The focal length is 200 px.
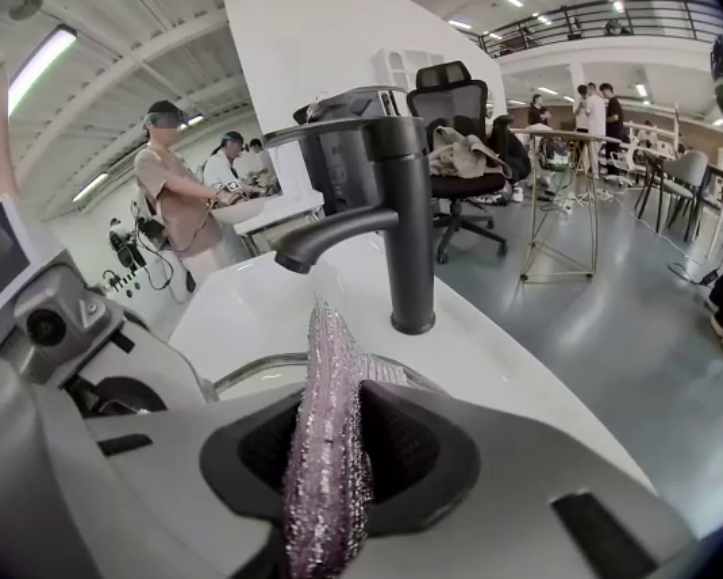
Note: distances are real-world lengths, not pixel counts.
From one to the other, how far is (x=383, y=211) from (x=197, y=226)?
1.271 m

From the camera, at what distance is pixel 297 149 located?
1.293m

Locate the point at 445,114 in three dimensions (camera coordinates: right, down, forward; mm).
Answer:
(548, -1082, 981)

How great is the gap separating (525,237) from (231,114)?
15.812 feet

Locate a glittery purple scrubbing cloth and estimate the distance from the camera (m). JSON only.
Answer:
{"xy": [325, 455], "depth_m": 0.061}

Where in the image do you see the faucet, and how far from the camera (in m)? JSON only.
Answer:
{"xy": [402, 218], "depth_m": 0.134}

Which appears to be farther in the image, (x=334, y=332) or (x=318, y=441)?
(x=334, y=332)

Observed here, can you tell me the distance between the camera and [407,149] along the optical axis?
0.110m

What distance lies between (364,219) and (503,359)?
0.153 meters

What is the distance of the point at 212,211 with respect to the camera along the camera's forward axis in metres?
0.930

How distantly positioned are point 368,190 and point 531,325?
1.142m

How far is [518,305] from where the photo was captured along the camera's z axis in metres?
0.802

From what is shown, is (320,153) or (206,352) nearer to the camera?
(206,352)

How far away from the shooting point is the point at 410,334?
19.5 centimetres

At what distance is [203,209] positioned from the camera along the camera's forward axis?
91.6cm

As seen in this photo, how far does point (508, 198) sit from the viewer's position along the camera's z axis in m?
1.676

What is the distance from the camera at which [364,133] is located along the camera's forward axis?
114mm

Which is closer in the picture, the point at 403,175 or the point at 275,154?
the point at 403,175

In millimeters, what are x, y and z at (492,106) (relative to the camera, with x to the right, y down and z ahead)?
(2241, -2954, 2317)
